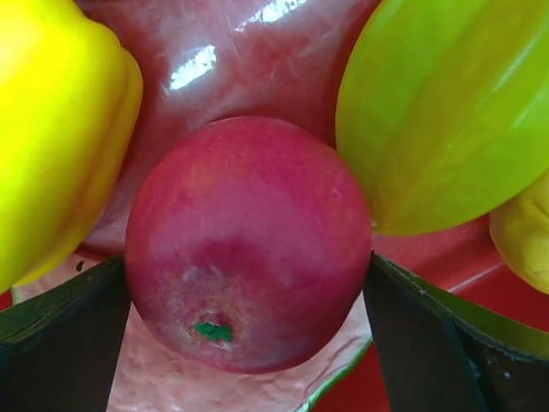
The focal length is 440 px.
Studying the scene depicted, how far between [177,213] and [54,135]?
38 mm

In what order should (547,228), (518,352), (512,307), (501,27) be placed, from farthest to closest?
1. (512,307)
2. (547,228)
3. (501,27)
4. (518,352)

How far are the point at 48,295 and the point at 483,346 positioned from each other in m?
0.09

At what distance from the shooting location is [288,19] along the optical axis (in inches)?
6.16

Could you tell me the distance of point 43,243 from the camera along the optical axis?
121 mm

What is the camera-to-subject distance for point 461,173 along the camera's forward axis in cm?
12.6

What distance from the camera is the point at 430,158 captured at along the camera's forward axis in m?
0.13

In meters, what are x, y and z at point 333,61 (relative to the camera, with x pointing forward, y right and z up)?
(0.162, 0.021, 0.053)

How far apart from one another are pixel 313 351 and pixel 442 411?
4.2 cm

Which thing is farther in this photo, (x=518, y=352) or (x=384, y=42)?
(x=384, y=42)

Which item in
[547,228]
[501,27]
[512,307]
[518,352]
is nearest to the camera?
[518,352]

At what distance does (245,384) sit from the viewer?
16.7 centimetres

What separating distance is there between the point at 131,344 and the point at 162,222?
3.06 inches

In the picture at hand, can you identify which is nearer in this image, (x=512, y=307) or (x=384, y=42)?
(x=384, y=42)

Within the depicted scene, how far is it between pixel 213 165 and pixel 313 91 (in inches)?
2.64

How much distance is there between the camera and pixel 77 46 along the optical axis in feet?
0.37

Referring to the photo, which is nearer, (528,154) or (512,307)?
(528,154)

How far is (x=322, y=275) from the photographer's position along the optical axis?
11.4 cm

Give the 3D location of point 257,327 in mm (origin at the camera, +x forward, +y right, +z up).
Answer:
(114, -4, -32)

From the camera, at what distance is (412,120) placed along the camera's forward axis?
125 mm

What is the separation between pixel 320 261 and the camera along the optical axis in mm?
114

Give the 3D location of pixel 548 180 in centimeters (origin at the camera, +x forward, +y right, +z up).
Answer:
(13.5, 8.2, 0.8)

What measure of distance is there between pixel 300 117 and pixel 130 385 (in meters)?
0.12
